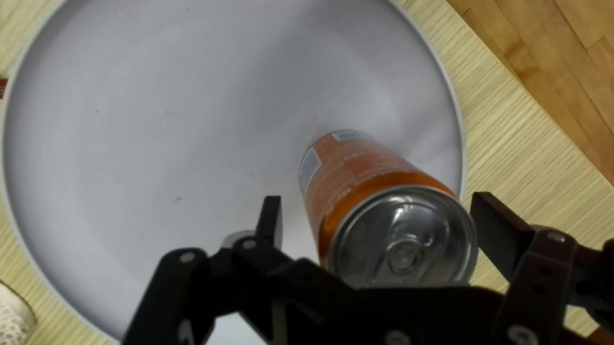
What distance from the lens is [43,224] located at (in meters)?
0.207

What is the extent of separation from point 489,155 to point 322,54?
12.6cm

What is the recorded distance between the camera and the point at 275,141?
0.212 metres

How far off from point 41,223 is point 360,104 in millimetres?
202

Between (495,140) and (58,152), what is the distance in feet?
0.870

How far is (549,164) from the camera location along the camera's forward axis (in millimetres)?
233

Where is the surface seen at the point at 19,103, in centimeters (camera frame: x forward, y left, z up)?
(18.6, 15.4, 3.4)

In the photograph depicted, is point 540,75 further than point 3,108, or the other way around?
point 540,75

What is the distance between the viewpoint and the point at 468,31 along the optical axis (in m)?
0.207

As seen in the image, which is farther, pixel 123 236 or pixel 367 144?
pixel 123 236

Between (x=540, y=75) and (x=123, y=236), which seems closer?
(x=123, y=236)

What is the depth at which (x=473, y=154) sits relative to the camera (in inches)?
8.93

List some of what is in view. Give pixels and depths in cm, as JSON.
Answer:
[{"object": "orange can", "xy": [364, 187], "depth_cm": 12.0}]

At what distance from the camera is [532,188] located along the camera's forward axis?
0.237 meters

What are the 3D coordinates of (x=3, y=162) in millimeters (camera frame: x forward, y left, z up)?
(190, 167, 3)

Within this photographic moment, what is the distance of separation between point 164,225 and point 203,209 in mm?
27

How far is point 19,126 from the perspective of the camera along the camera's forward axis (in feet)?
0.621

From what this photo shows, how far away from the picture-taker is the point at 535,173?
23.4cm
